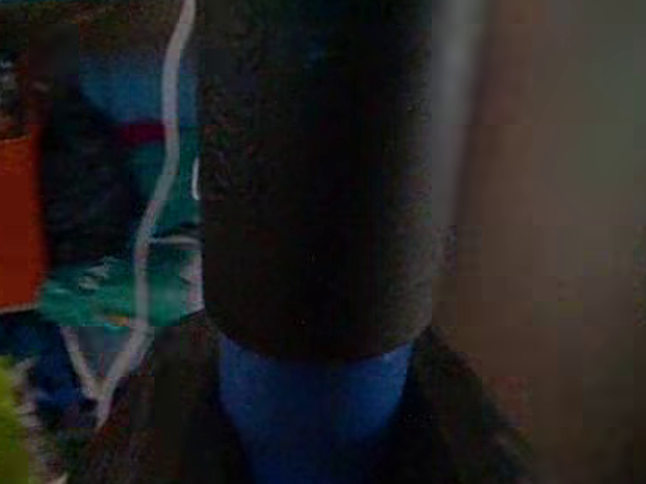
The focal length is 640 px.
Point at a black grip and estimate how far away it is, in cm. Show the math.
Location: (322, 230)
Endpoints: (201, 143), (420, 139)
Size in the image = sqrt((420 - 201)^2 + (143 - 139)^2) = 219 px
Real size: about 1.9 cm
Depth = focal length * real size / size in the image = 640 * 1.9 / 219 = 5.6 cm
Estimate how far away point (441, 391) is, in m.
0.07
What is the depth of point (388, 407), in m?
0.07
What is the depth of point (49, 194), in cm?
70.6
